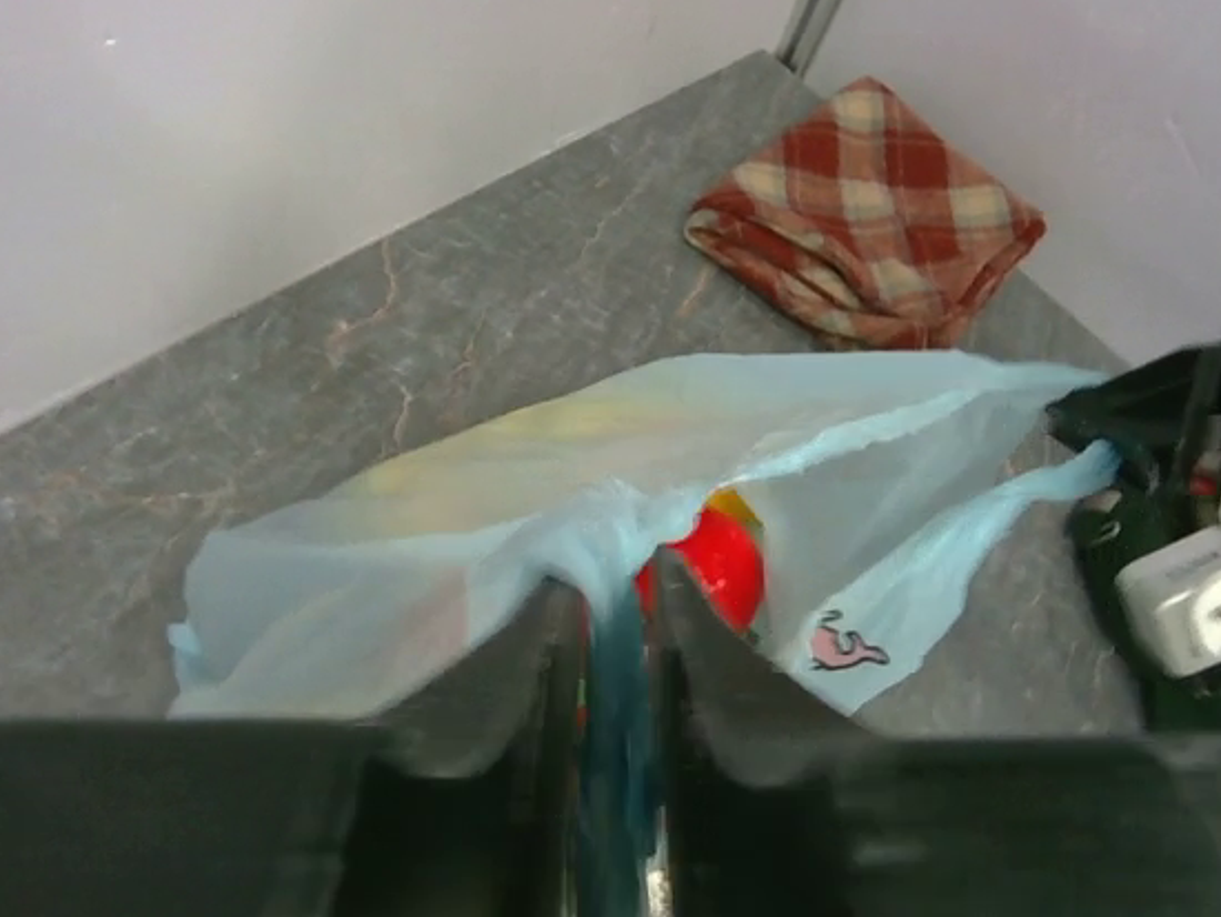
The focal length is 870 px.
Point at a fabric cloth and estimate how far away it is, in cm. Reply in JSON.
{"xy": [862, 225], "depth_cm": 67.4}
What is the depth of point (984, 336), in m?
0.68
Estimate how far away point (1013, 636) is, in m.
0.56
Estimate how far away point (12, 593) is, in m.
0.43
